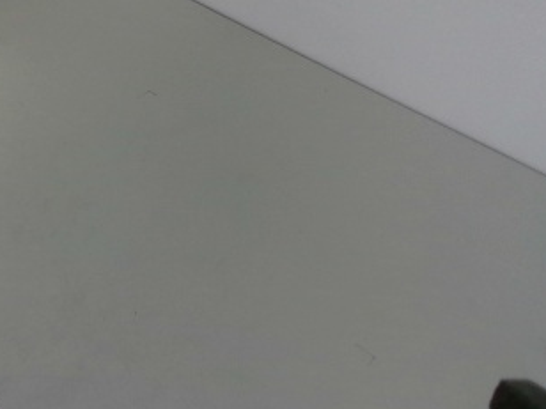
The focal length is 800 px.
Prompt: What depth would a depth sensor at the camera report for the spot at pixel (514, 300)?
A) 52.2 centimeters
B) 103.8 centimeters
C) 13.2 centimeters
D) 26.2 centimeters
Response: A) 52.2 centimeters

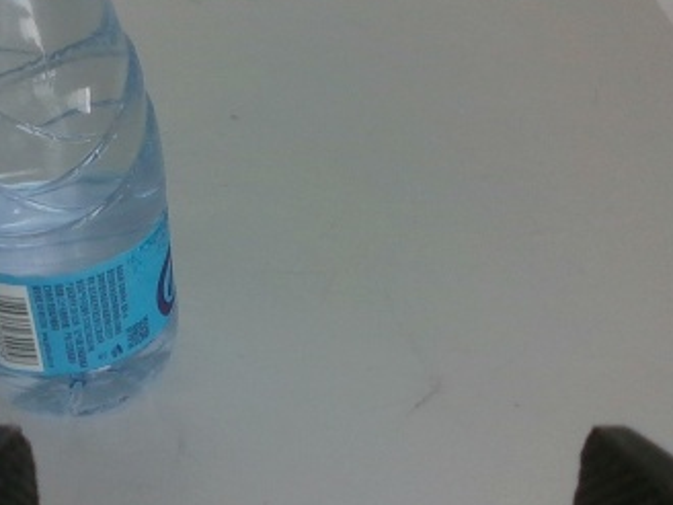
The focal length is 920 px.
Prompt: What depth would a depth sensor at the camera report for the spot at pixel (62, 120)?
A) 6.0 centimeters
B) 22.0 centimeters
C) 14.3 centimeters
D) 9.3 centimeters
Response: B) 22.0 centimeters

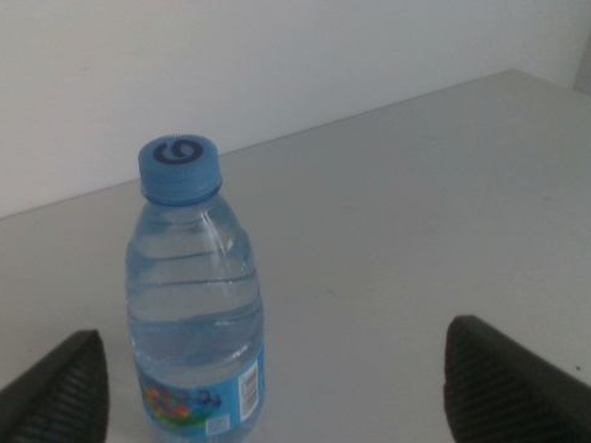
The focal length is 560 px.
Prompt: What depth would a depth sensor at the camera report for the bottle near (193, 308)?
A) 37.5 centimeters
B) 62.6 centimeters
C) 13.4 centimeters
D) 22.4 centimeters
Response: D) 22.4 centimeters

